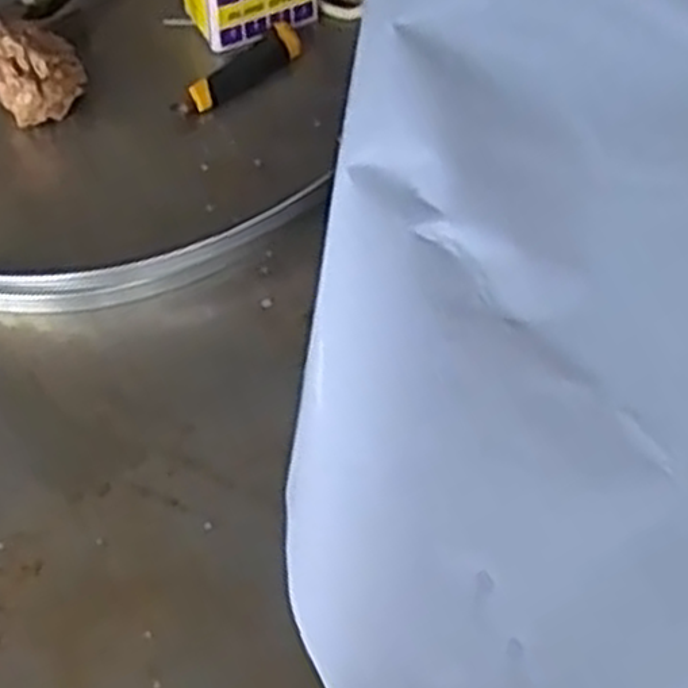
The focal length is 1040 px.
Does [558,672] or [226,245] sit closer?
[558,672]

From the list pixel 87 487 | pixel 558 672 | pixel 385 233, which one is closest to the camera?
pixel 558 672

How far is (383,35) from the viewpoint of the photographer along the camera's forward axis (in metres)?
0.712

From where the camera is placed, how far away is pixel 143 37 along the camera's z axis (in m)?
1.035

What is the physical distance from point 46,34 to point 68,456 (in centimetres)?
42.2

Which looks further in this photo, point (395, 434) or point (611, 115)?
point (611, 115)

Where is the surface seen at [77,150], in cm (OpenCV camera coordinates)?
(-24.1, -17.5, 94.3)

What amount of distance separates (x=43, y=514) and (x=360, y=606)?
29.5 centimetres

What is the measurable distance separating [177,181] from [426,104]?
30.1 cm

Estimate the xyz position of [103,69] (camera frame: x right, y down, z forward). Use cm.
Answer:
(-23.5, -26.8, 101.5)

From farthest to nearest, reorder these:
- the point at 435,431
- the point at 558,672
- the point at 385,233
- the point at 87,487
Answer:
the point at 87,487 > the point at 385,233 > the point at 435,431 > the point at 558,672

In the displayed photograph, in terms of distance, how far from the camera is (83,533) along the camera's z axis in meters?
0.698

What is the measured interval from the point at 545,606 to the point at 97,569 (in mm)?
323

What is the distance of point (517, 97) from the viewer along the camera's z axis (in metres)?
0.674

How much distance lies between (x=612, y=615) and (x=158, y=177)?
583mm

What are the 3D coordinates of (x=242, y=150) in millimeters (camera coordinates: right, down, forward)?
(-90, -172, 923)

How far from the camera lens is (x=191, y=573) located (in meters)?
0.668

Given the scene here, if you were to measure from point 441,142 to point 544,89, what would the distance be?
0.080 metres

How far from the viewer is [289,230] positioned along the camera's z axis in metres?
0.838

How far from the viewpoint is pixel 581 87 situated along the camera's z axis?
0.673 meters

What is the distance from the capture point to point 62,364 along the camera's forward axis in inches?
31.34

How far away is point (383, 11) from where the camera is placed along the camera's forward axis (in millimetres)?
726

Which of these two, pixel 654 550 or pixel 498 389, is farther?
pixel 498 389
